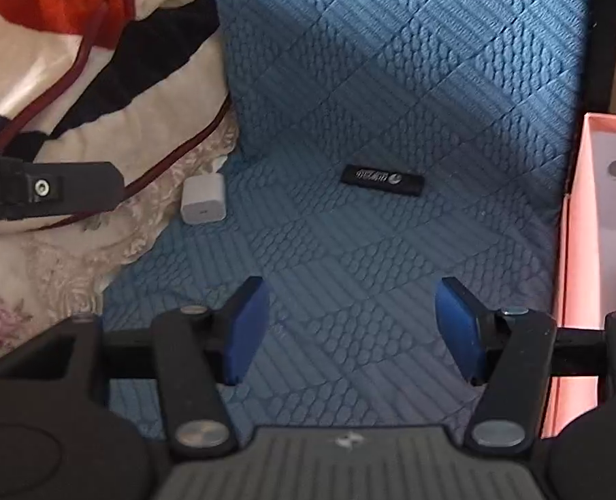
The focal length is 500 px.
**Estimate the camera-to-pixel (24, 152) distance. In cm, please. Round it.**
~35 cm.

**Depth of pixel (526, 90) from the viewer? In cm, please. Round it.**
~38 cm.

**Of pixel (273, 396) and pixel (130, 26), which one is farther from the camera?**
Pixel (130, 26).

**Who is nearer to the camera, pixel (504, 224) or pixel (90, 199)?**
Pixel (90, 199).

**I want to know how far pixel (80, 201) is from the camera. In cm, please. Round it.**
~17 cm.

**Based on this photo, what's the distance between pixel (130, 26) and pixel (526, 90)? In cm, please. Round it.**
~39 cm.

